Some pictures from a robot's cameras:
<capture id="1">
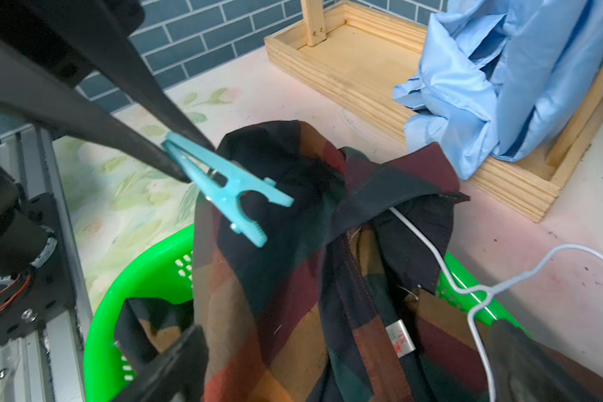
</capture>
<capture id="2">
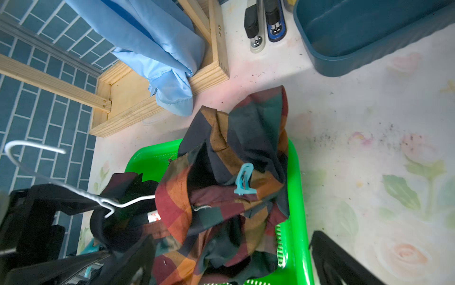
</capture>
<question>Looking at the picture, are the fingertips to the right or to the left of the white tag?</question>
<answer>right</answer>
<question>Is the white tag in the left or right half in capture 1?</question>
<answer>right</answer>
